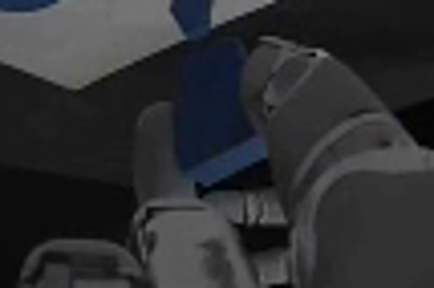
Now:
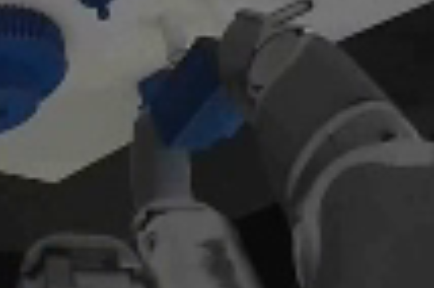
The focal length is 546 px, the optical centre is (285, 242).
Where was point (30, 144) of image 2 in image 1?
[60, 28]
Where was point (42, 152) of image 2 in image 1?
[71, 41]
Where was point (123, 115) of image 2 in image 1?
[153, 15]
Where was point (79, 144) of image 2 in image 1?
[108, 39]
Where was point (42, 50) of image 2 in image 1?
out of view
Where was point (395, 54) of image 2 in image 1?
out of view
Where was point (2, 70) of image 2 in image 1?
out of view
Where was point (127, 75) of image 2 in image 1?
out of view
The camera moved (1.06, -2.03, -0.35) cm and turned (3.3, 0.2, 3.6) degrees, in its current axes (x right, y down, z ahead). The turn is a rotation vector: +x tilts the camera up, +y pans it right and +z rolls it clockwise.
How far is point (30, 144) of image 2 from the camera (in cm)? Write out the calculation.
Match in image 1: (60, 28)
Lens distortion: too large to triangulate
Depth by eye ≈ 28.3 cm
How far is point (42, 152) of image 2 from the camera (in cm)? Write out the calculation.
Match in image 1: (71, 41)
Lens distortion: too large to triangulate
Depth by eye ≈ 29.9 cm
